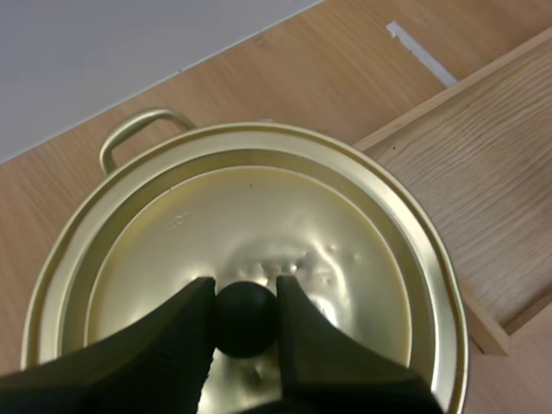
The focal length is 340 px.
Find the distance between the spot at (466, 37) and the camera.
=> ~11.9 inches
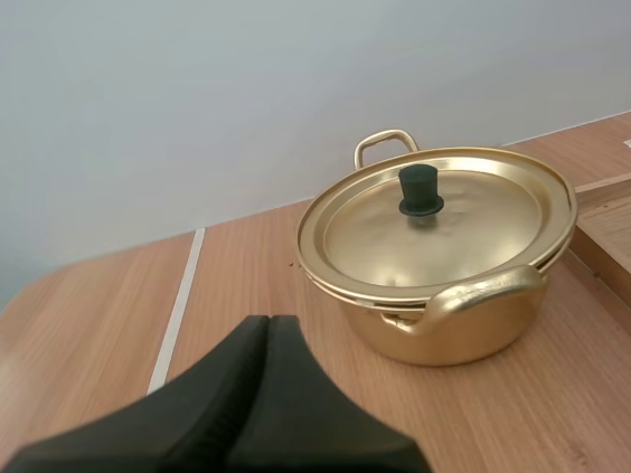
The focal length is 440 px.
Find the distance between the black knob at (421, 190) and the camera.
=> ~10.1 inches
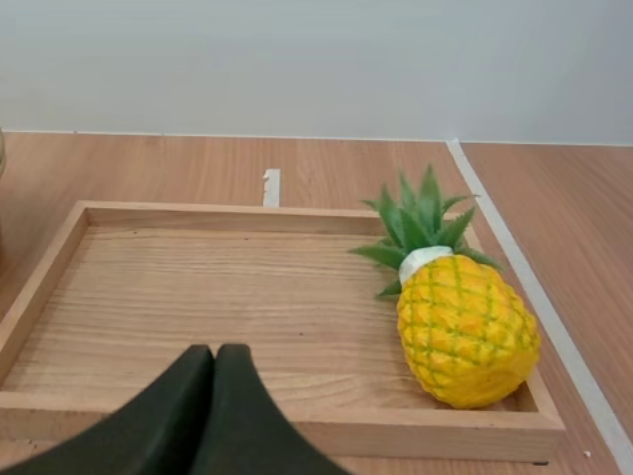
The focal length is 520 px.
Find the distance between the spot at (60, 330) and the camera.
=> ~10.5 inches
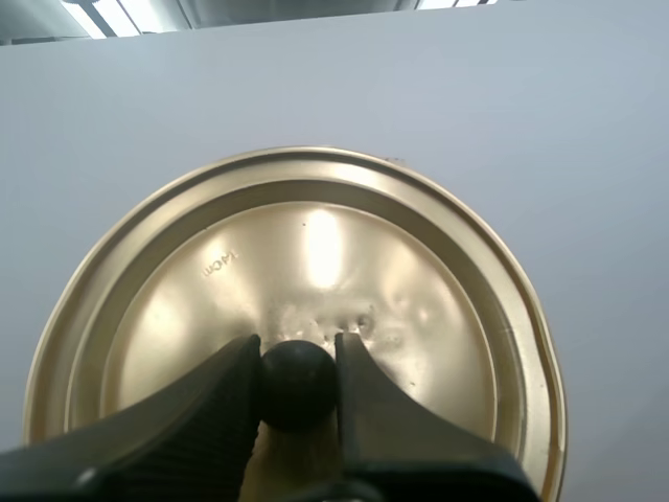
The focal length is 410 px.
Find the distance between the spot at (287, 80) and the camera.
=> ~16.8 inches
